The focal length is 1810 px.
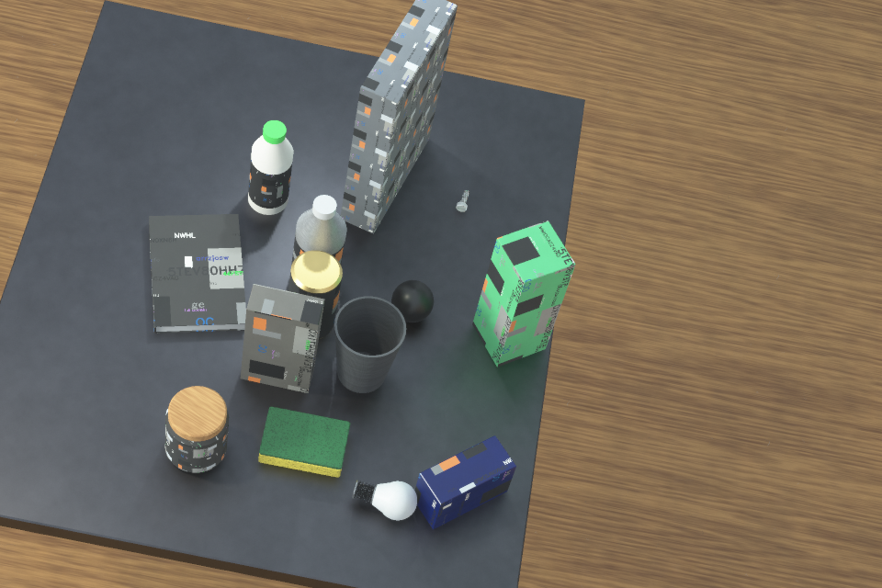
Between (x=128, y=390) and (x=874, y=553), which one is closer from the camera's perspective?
(x=128, y=390)

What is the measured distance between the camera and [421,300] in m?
2.38

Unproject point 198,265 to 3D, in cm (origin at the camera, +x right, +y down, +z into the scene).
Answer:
(-32.2, -3.7, 240.8)

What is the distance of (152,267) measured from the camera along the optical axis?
7.862 ft

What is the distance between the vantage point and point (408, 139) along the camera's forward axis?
95.96 inches

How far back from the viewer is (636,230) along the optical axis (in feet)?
11.58

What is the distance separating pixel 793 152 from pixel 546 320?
4.901 ft

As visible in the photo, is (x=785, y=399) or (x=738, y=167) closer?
(x=785, y=399)

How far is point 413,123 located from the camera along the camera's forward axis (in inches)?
95.53

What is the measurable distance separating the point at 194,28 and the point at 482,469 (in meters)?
0.84

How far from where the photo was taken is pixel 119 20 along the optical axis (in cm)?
264.1

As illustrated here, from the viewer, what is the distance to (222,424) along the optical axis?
2.20 metres

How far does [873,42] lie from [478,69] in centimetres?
88.0

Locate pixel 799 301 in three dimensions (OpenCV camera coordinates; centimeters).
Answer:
(69.2, 1.5, 348.9)

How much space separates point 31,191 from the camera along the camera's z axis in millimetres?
3385

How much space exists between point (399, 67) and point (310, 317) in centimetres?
34.3

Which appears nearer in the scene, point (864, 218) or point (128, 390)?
point (128, 390)

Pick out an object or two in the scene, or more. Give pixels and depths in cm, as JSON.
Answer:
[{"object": "bulb", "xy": [389, 498], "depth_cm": 223.0}, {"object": "box", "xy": [523, 292], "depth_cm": 225.6}]
